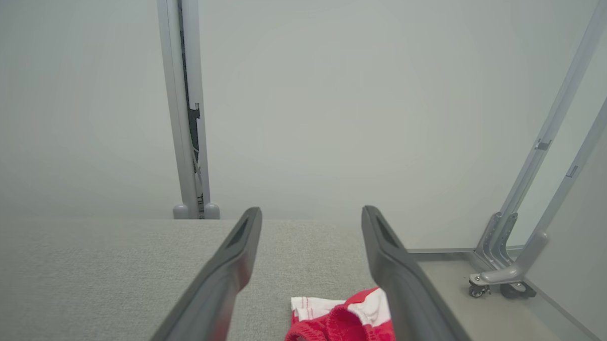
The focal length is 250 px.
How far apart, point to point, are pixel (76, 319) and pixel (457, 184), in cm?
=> Just about 89.4 cm.
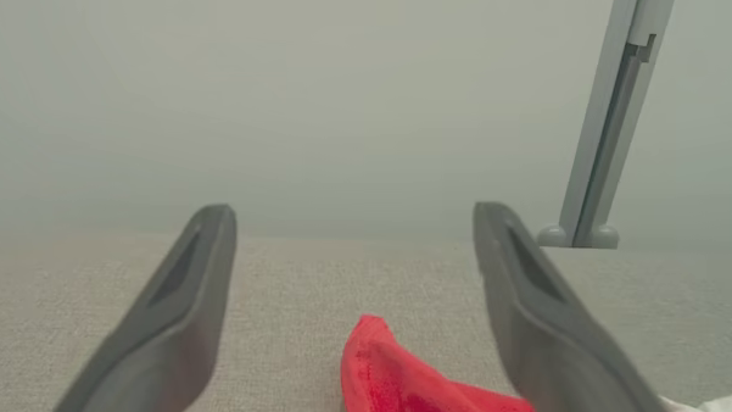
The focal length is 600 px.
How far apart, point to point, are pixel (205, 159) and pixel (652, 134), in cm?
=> Just about 57.4 cm.
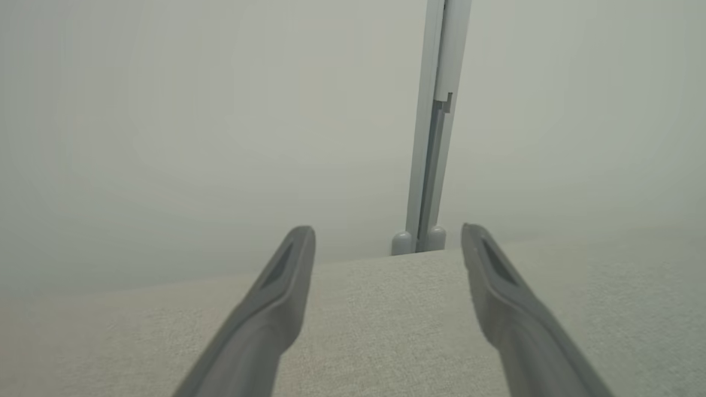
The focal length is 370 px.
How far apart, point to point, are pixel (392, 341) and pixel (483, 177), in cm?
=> Just about 52.0 cm.
